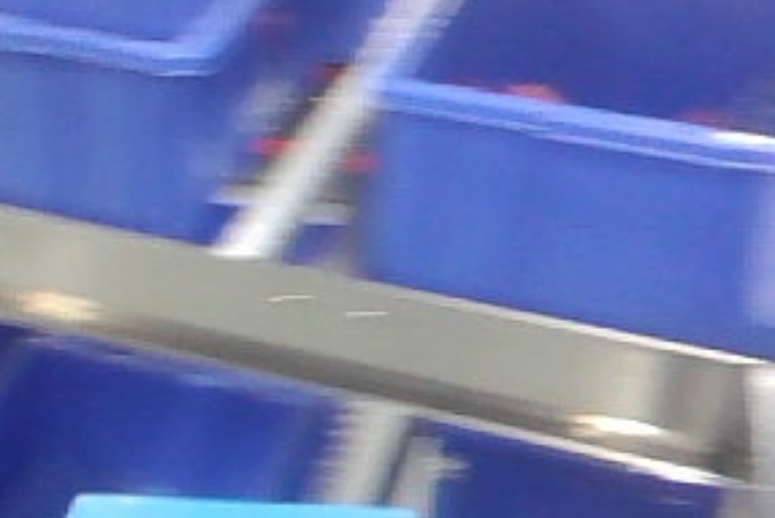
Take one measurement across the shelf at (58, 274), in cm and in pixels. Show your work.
True size ≈ 7.7 cm
Endpoints: (48, 327), (70, 221)
Size in pixels = √((70 − 48)² + (327 − 221)²) = 108 px
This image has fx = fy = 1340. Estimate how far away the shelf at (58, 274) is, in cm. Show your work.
Distance from the camera = focal length × true size / size in pixels = 1340 × 7.7 / 108 = 95.5 cm
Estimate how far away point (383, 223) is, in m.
0.87
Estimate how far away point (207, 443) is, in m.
1.48
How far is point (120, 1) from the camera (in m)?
0.89
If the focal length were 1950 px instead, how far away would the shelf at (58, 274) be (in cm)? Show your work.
Distance from the camera = focal length × true size / size in pixels = 1950 × 7.7 / 108 = 139.0 cm
